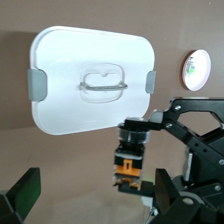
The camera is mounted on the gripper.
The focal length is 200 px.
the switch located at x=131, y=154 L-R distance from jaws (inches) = 1.3 right
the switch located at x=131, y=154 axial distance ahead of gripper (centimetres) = 4.2
